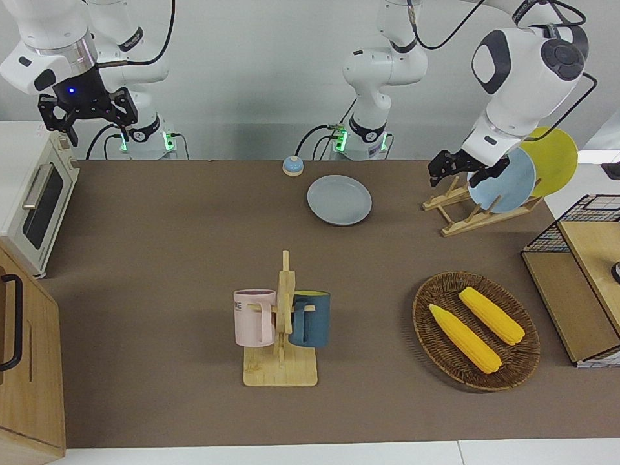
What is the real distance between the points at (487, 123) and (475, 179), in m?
0.206
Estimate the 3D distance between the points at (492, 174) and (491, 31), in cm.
29.8
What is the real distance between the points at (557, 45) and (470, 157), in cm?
22.8
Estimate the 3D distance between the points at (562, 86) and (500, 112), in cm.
9.4
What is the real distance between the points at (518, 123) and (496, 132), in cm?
3.7
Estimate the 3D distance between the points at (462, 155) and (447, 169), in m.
0.050
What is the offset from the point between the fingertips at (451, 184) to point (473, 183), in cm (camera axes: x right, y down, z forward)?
4.5, -0.1, -0.7
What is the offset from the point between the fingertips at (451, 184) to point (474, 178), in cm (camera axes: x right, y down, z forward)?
4.3, -1.1, -1.4
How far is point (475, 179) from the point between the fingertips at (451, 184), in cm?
4.8
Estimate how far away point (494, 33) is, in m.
0.663
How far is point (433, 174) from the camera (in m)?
0.831
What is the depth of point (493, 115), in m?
0.682
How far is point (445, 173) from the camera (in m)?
0.831
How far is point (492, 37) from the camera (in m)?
0.662
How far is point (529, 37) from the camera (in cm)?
62.2
